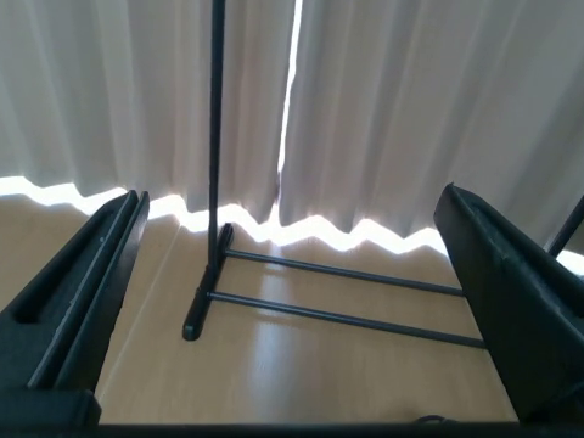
Need the farther of point (256, 179) and point (472, 347) from the camera.
Answer: Point (256, 179)
Point (214, 135) or point (253, 140): which one is farther away from the camera?
Answer: Point (253, 140)
From the camera, how far is point (338, 177)?
Answer: 1207 millimeters
Quick one: depth of point (260, 302)?
Answer: 1050 millimeters
Point (146, 88) — depth?
Answer: 1077 millimeters
Measure how far point (146, 88) and point (253, 140) are from each other.
Answer: 333 millimeters
